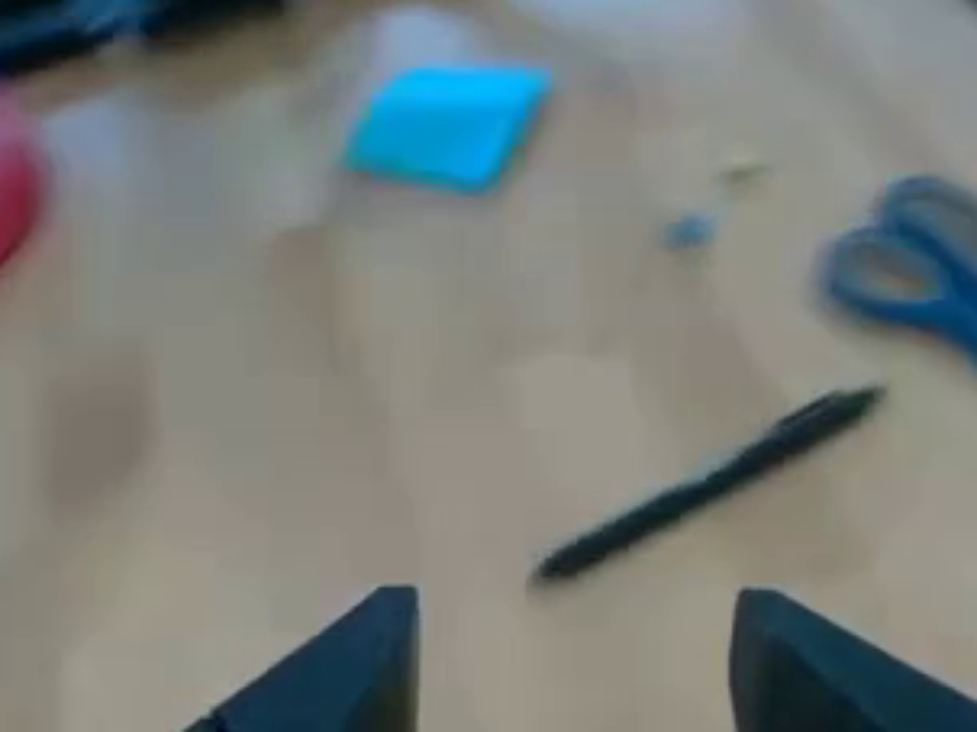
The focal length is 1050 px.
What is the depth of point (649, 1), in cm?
53.3
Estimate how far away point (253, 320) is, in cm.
45.4
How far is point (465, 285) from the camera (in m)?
0.447
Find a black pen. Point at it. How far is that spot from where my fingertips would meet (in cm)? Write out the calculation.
Where the fingertips would meet: pixel (579, 633), depth ≈ 11.0 cm
Black pen: pixel (836, 411), depth ≈ 38.0 cm
Forward = object depth − fingertip depth = 38.0 − 11.0 = 27.0 cm
Right of the fingertips ≈ 11.9 cm
Down from the fingertips ≈ -3.4 cm
Total distance = √(forward² + right² + down²) = √(27.0² + 11.9² + (-3.4)²) = 29.7 cm
